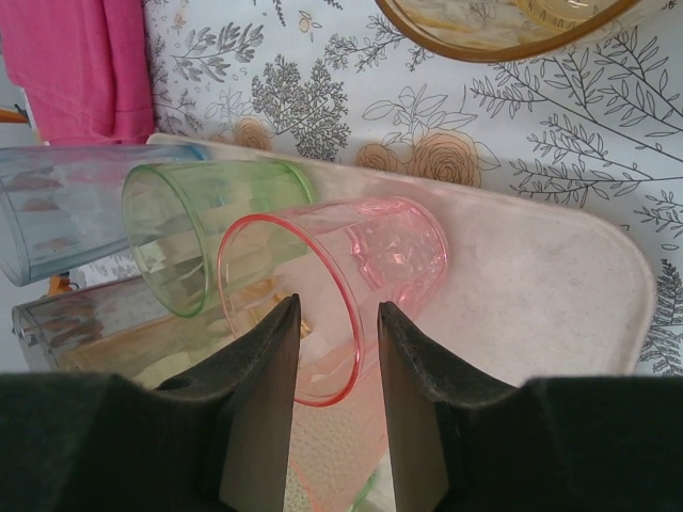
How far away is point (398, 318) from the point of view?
0.121 meters

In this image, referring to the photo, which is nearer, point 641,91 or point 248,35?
point 641,91

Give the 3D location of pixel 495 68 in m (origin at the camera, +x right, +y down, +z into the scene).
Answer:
(0.065, -0.079, 0.178)

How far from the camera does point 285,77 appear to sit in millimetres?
256

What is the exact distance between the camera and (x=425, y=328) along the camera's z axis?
0.787ft

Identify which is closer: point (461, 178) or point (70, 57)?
point (461, 178)

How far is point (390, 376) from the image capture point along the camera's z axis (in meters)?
0.106

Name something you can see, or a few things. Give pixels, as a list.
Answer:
- pink glass (395, 251)

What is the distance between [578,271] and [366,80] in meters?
0.139

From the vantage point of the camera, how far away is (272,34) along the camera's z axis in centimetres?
25.2

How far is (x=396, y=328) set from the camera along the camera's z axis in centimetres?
11.2

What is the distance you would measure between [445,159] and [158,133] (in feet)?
0.839

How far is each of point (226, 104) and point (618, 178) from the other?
247 mm

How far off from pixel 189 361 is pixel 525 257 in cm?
19.4

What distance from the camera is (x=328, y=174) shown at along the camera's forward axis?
251mm

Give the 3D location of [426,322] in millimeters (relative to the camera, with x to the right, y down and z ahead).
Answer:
(47, 39, 238)

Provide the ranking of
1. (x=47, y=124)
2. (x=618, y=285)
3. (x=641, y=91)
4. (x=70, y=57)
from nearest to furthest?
(x=641, y=91) < (x=618, y=285) < (x=70, y=57) < (x=47, y=124)

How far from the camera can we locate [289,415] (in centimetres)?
11.8
